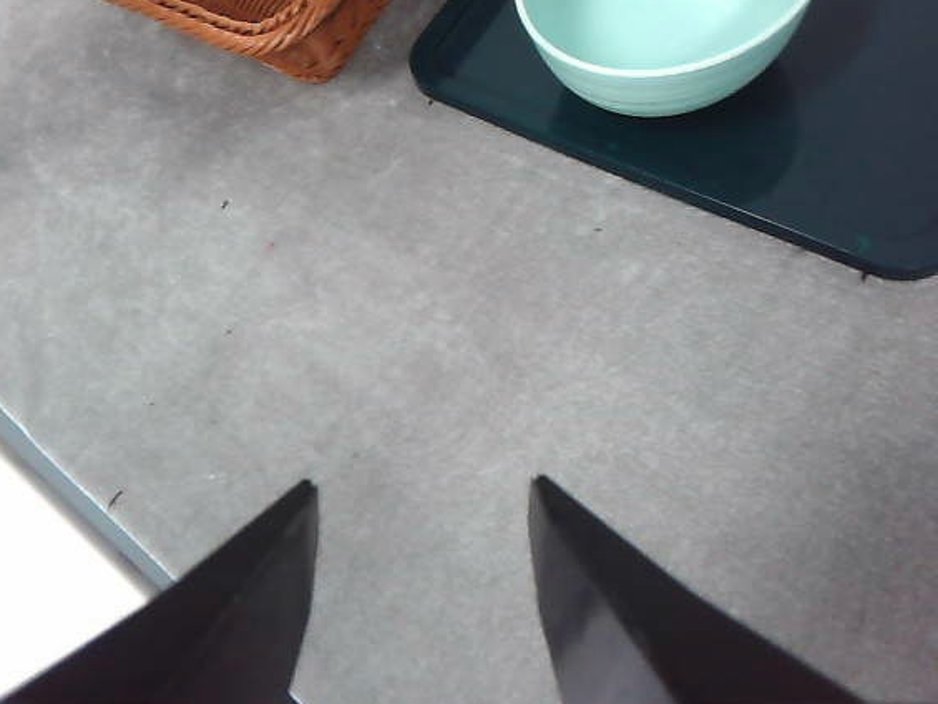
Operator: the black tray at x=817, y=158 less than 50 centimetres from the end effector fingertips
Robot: Yes.
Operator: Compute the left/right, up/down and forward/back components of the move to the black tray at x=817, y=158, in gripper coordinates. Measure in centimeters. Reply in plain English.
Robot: You'd move 16.2 centimetres right, 2.3 centimetres up and 20.7 centimetres forward.
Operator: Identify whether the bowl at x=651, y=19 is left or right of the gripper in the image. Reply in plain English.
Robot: Right, I think.
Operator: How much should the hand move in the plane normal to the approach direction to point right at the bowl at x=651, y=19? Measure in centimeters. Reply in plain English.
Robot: Aligning the claw with the bowl at x=651, y=19 in gripper coordinates takes 11.0 centimetres right and 7.8 centimetres up.
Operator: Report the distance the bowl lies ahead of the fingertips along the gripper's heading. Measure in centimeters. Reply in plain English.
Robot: I'd say 28.2 centimetres.
